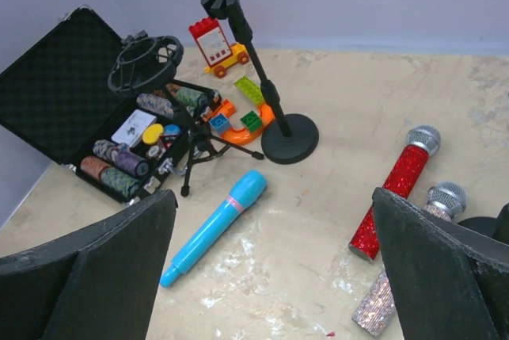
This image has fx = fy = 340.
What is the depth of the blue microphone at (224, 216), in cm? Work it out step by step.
Actual size ≈ 23.4 cm
Endpoints: (165, 287), (261, 174)
Apparent size = √((261 − 165)² + (287 − 174)²) = 148 px
Distance from the camera = focal length × actual size / apparent size = 340 × 23.4 / 148 = 53.8 cm
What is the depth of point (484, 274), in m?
0.069
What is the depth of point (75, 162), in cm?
73.6
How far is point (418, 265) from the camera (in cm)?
10.1
